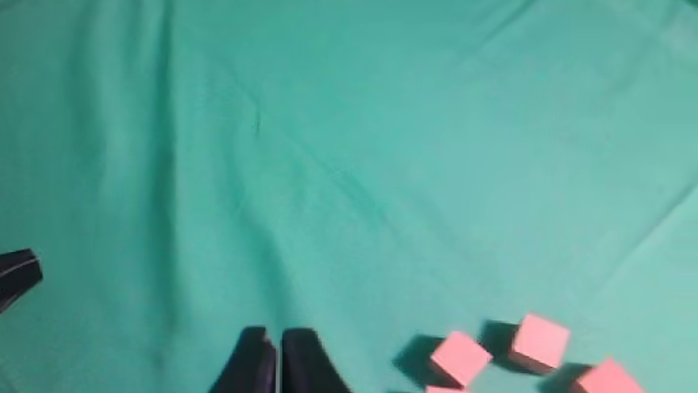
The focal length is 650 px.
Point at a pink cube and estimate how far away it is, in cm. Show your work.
Position in the image: (458, 359)
Opposite edges: (442, 375), (476, 342)
Size in pixels = √((476 - 442)² + (375 - 342)²) = 47 px
Real size ≈ 3.4 cm
Distance = focal length · real size / size in pixels = 650 · 3.4 / 47 = 47.0 cm
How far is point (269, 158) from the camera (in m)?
0.605
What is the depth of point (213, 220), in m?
0.579
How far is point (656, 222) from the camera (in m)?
0.526
